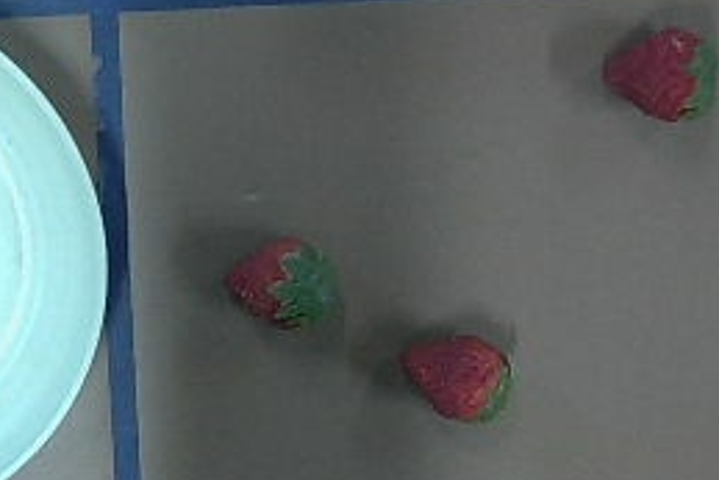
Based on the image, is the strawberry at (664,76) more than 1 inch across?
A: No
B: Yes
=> B
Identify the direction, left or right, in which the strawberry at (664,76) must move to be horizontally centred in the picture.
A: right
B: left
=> B
